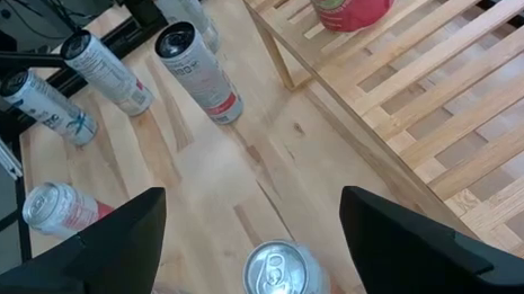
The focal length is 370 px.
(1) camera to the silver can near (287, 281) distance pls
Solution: 28.5 centimetres.
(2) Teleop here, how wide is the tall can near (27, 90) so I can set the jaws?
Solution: 5.4 centimetres.
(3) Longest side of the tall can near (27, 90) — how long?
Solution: 15.8 centimetres.
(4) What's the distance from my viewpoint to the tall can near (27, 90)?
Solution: 52.8 centimetres.
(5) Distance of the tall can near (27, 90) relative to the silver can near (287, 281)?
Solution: 45.4 centimetres.
